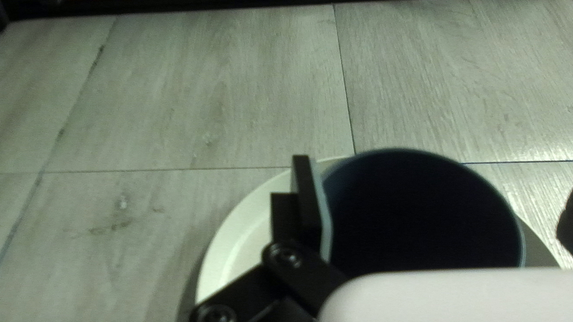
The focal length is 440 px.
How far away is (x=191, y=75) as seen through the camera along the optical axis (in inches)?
20.49

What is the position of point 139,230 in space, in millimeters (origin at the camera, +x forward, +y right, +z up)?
(371, -126, -59)

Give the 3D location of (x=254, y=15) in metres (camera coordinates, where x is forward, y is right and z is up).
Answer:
(0.610, -0.044, 0.198)

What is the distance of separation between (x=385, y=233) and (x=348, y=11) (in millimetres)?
439

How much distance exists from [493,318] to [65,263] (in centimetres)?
35.5

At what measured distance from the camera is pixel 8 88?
51.9 cm

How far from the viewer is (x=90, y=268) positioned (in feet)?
1.138

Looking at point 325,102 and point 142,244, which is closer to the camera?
point 142,244

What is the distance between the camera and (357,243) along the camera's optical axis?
0.795 ft

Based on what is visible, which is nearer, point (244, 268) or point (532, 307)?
point (532, 307)

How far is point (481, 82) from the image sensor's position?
489 millimetres

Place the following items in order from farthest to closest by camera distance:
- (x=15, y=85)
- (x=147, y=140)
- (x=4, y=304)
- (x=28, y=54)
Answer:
(x=28, y=54) > (x=15, y=85) > (x=147, y=140) > (x=4, y=304)

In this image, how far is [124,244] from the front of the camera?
362mm

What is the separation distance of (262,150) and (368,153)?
23.2cm

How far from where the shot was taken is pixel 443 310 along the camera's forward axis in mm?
75

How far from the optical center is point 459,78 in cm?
49.6

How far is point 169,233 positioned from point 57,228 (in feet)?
0.333

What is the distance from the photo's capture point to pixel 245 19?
60.3 cm

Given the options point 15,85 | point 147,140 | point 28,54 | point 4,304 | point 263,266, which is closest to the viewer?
point 263,266

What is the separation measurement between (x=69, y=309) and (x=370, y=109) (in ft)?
1.092

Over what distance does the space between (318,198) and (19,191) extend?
1.269ft

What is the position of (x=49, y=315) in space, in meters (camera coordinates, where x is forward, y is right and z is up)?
(0.321, -0.179, -0.117)

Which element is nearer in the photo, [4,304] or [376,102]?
[4,304]
